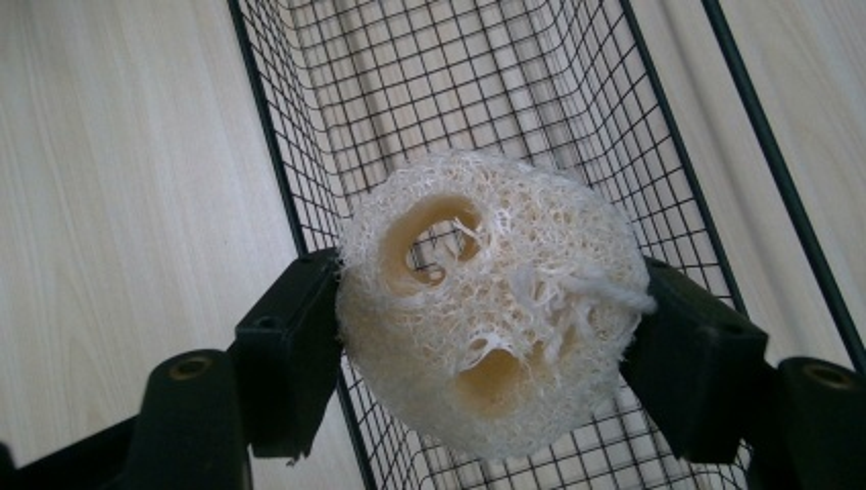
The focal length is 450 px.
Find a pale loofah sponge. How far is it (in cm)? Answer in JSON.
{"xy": [489, 335], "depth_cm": 7.9}
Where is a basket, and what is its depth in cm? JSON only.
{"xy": [393, 80], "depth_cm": 25.3}
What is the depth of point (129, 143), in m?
0.264
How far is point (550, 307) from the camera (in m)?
0.079
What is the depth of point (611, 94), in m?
0.240
